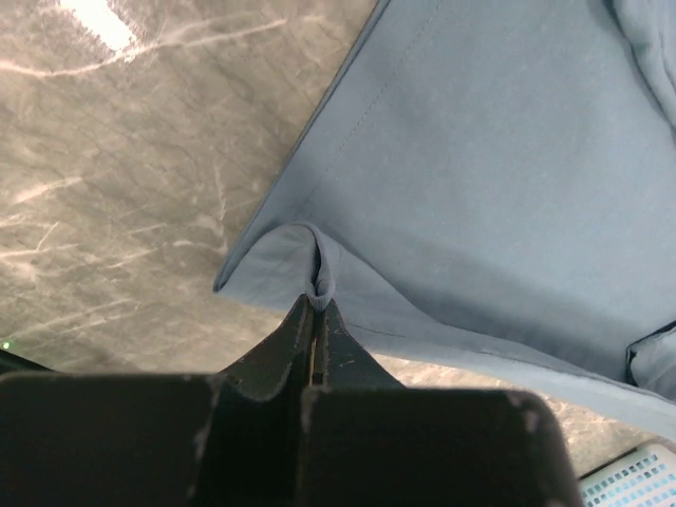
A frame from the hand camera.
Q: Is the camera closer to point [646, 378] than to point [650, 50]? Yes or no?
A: No.
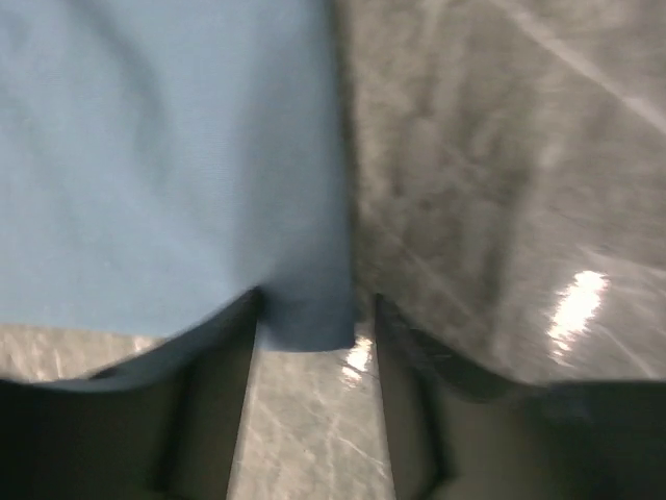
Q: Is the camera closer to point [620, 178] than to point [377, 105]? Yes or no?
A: Yes.
